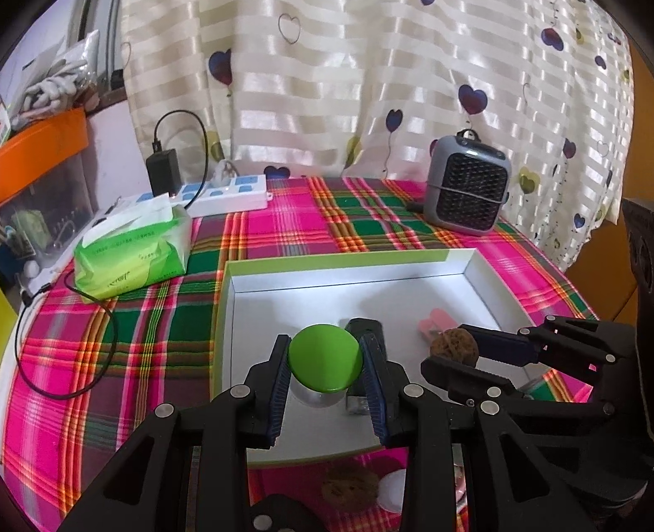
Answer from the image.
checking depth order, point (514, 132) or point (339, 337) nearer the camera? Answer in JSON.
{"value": "point (339, 337)"}
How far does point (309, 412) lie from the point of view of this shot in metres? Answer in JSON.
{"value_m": 0.142}
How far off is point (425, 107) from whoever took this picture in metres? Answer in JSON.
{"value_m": 0.379}
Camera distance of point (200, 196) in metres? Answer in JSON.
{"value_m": 0.315}
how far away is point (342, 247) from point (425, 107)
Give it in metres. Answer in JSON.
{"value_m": 0.327}
